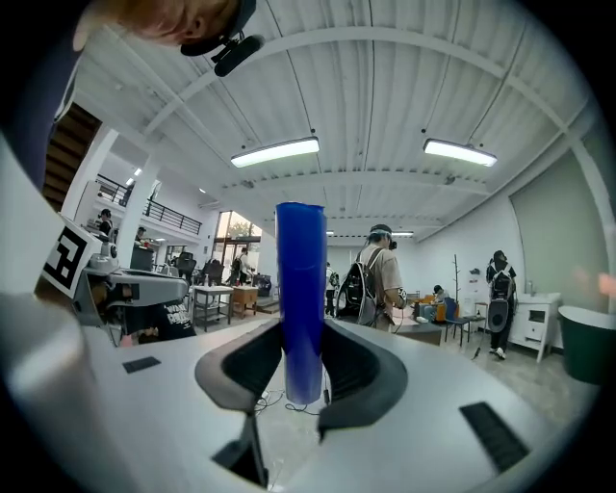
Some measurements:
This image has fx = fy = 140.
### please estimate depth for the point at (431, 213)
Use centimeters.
313.5 centimeters

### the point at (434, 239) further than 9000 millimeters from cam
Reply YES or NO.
NO

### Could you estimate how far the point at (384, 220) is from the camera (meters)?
3.791 meters

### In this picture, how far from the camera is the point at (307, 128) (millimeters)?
1503 millimeters

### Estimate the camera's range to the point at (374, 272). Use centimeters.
95.2 centimeters

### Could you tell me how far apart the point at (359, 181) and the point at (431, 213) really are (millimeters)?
2708 millimeters

